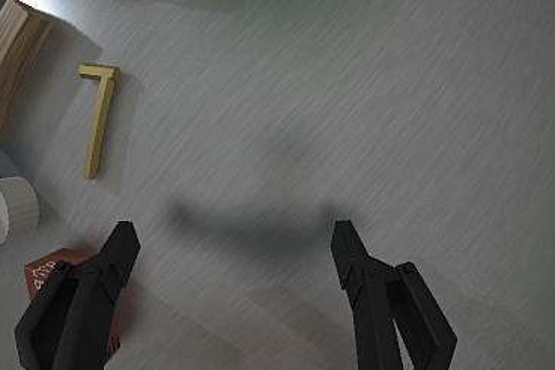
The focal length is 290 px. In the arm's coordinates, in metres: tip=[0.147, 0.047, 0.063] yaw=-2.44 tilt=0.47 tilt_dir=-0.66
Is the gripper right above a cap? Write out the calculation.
Cap: pixel (8, 208)
Spot straight below the gripper: (240, 223)
Gap right in the image ≈ -0.145 m
Gap up in the image ≈ 0.005 m
Image right, in the arm's axes = (cos(yaw), sin(yaw)) = (cos(-2.44), sin(-2.44)) = (-0.764, -0.645)
Image up, in the arm's axes = (-sin(yaw), cos(yaw)) = (0.645, -0.764)
Move = gap right · image right + gap up · image up = -0.145 · (-0.764, -0.645) + 0.005 · (0.645, -0.764) = (0.114, 0.090) m
New position = tip + move = (0.147, 0.047) + (0.114, 0.090) = (0.261, 0.137) m
Length of the move = √(0.114² + 0.090²) = 0.145 m
Lined up (within 0.02 m)? 0.145 ≥ 0.02, so no
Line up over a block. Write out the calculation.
Block: pixel (0, 69)
Spot straight below the gripper: (240, 223)
Gap right in the image ≈ -0.161 m
Gap up in the image ≈ 0.096 m
Image right, in the arm's axes = (cos(yaw), sin(yaw)) = (cos(-2.44), sin(-2.44)) = (-0.764, -0.645)
Image up, in the arm's axes = (-sin(yaw), cos(yaw)) = (0.645, -0.764)
Move = gap right · image right + gap up · image up = -0.161 · (-0.764, -0.645) + 0.096 · (0.645, -0.764) = (0.185, 0.031) m
New position = tip + move = (0.147, 0.047) + (0.185, 0.031) = (0.332, 0.078) m
Length of the move = √(0.185² + 0.031²) = 0.188 m
Lined up before the move (within 0.02 m)? 0.188 ≥ 0.02, so no
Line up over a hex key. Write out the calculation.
Hex key: pixel (100, 113)
Spot straight below the gripper: (240, 223)
Gap right in the image ≈ -0.078 m
Gap up in the image ≈ 0.059 m
Image right, in the arm's axes = (cos(yaw), sin(yaw)) = (cos(-2.44), sin(-2.44)) = (-0.764, -0.645)
Image up, in the arm's axes = (-sin(yaw), cos(yaw)) = (0.645, -0.764)
Move = gap right · image right + gap up · image up = -0.078 · (-0.764, -0.645) + 0.059 · (0.645, -0.764) = (0.098, 0.005) m
New position = tip + move = (0.147, 0.047) + (0.098, 0.005) = (0.245, 0.052) m
Length of the move = √(0.098² + 0.005²) = 0.098 m
Lined up before the move (within 0.02 m)? 0.098 ≥ 0.02, so no
